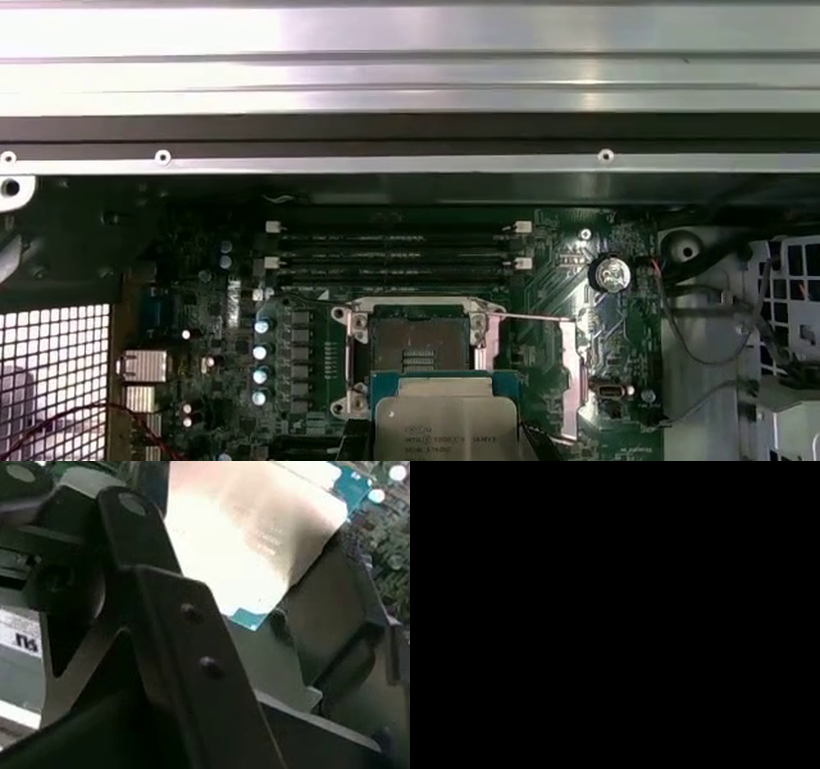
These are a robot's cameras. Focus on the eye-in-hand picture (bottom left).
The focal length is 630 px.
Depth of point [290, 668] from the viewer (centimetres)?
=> 31.4cm
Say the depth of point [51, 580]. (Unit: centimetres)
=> 10.9cm
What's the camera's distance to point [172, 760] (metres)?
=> 0.072m
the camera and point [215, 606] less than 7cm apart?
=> no
